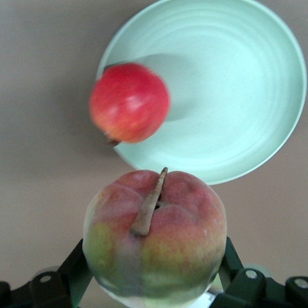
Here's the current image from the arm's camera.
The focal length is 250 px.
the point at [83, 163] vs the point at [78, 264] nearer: point at [78, 264]
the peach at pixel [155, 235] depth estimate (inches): 4.5
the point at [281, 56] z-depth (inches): 9.5
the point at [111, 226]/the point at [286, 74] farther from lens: point at [286, 74]
